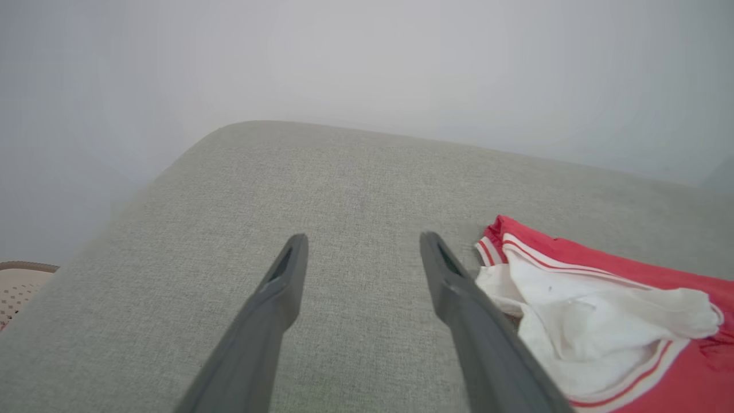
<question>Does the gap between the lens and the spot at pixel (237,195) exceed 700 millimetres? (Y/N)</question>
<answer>N</answer>
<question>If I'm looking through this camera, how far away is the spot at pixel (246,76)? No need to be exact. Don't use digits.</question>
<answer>four hundred ninety-one millimetres</answer>
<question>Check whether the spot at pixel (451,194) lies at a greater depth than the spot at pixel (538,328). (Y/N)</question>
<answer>Y</answer>
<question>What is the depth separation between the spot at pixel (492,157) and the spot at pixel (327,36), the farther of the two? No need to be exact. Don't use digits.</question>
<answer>eighty-five millimetres</answer>
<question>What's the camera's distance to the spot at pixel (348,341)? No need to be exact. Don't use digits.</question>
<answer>one hundred ninety-two millimetres</answer>
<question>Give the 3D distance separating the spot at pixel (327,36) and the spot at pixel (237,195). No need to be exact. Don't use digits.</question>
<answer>three hundred eight millimetres</answer>
